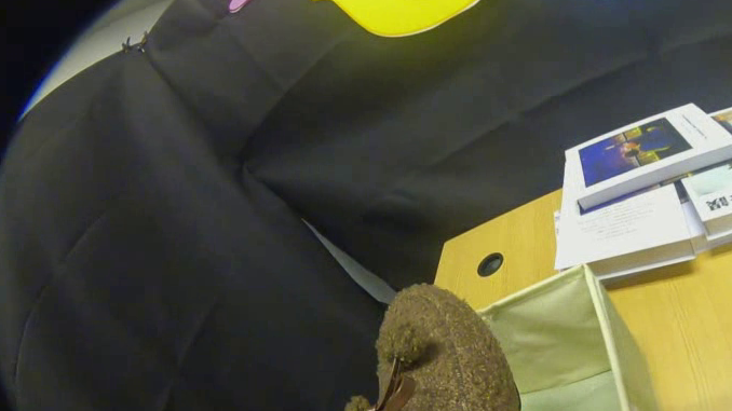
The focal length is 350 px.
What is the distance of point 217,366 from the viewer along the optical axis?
0.66m

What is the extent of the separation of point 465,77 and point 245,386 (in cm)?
85.2

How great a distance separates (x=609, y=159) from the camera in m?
0.40

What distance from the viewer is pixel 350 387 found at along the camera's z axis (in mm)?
803

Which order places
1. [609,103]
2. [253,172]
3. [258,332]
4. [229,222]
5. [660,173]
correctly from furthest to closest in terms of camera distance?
[253,172]
[229,222]
[258,332]
[609,103]
[660,173]

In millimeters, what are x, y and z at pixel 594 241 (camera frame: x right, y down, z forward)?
(256, 37, 341)

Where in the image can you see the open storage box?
(604, 374)

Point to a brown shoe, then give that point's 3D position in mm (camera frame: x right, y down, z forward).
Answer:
(436, 380), at (24, 78, 121)

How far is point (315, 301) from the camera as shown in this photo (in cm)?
88.8

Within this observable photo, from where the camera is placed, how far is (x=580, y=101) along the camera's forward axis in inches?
22.47

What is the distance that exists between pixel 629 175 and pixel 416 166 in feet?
1.62

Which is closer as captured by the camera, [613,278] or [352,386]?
[613,278]

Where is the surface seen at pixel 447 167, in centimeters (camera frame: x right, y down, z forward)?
(17.3, -9.7, 76.7)

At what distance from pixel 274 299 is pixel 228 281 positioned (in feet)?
0.43

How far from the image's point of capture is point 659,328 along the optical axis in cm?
24.4

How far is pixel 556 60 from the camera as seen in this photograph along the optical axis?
55.0cm

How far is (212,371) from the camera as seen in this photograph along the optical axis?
2.101ft

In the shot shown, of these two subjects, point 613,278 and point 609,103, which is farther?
point 609,103

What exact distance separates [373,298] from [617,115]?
2.784 ft
